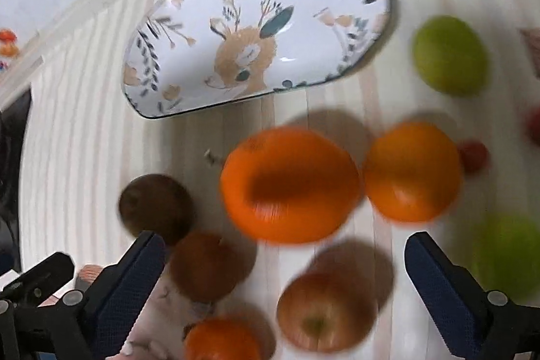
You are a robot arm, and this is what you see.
Q1. Which of the red-yellow apple or the large orange seen at (289, 184) leaves more empty space between itself and the bottom of the image?
A1. the large orange

Q2. If the picture loses rows of pixels from its top, does the red-yellow apple outlast the large orange seen at (289, 184)?
A2. yes

